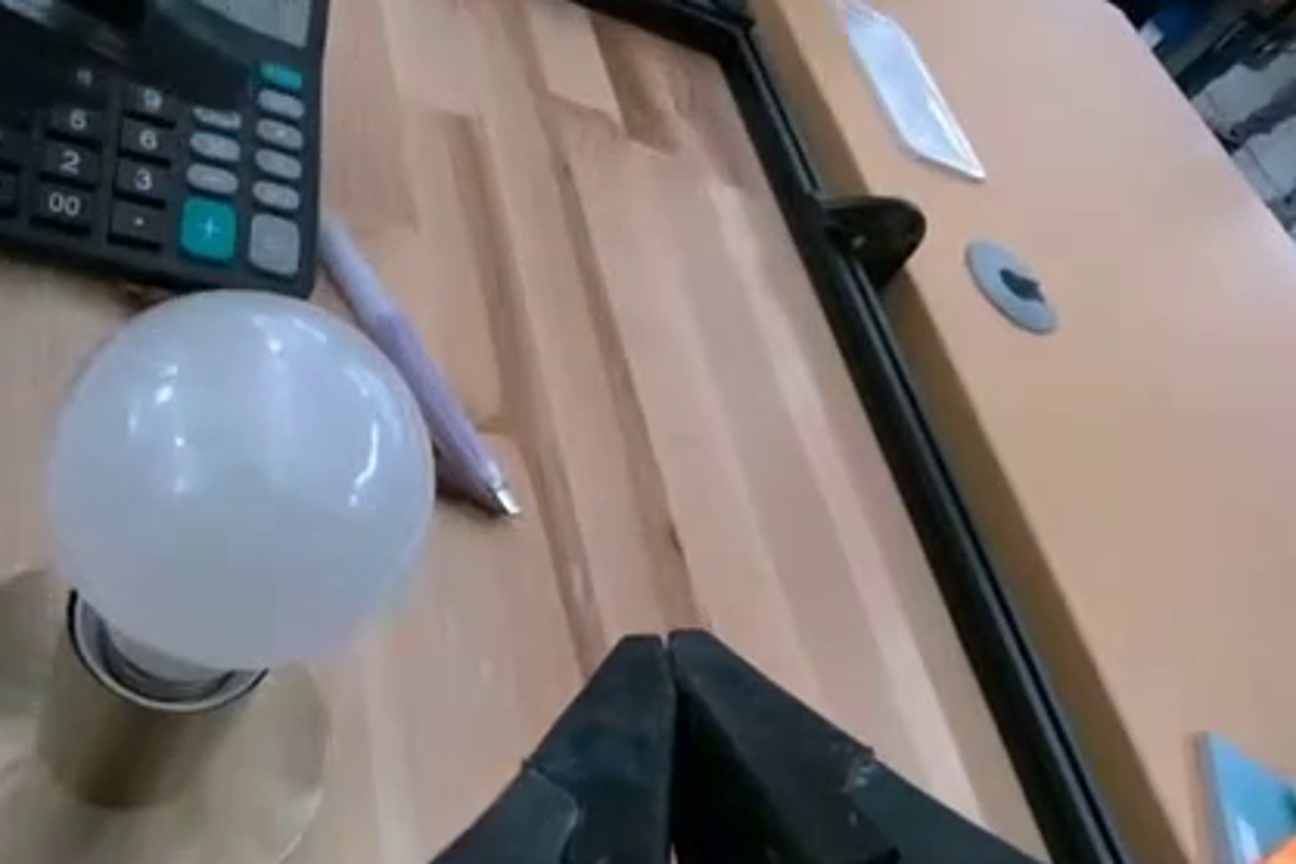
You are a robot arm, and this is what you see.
Input: Using a heat-style depth colormap where near is light and far is dark, would the lightbulb or the black calculator be the darker patch? Choose the lightbulb or the black calculator.
[1] the lightbulb [2] the black calculator
Output: [2] the black calculator
Input: If an ultrasonic sensor beside the lens pinged both, which echo would return first: the lightbulb or the black calculator?
[1] the black calculator [2] the lightbulb
Output: [2] the lightbulb
Input: With a dark bar growing down from the image's top, would the lightbulb stay uncovered longer than the black calculator?
[1] no [2] yes
Output: [2] yes
